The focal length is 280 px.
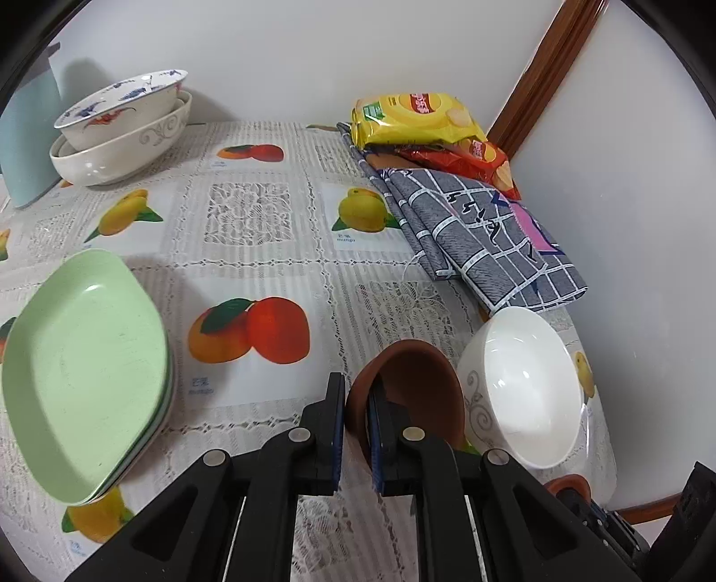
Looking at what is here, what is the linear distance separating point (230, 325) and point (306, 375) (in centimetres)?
6.2

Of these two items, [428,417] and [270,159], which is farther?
[270,159]

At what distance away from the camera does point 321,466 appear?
2.68 inches

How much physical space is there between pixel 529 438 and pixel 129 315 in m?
0.308

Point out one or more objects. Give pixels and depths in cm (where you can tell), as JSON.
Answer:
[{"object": "small round terracotta-brown bowl", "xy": [412, 390], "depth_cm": 13.0}, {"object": "lace-and-fruit-print tablecloth", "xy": [251, 215]}, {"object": "folded grey checked cloth", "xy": [479, 233]}, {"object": "white bowl", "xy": [522, 385], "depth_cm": 20.1}]

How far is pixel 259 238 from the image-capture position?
218 mm

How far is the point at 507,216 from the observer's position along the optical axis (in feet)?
0.990

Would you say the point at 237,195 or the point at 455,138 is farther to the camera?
the point at 455,138

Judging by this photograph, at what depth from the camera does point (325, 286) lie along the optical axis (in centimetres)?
21.4

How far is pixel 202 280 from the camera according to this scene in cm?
18.2

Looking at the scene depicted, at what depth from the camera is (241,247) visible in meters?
0.208

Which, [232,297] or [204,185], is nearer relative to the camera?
[232,297]

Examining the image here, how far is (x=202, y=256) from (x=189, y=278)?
0.075ft

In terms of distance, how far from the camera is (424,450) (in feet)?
0.226

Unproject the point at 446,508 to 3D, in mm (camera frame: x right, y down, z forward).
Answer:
(21, 44, 47)

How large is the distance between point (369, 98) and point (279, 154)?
0.166 meters

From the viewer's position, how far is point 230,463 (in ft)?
0.207

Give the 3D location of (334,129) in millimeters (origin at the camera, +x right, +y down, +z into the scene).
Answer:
(-32, -299, 381)
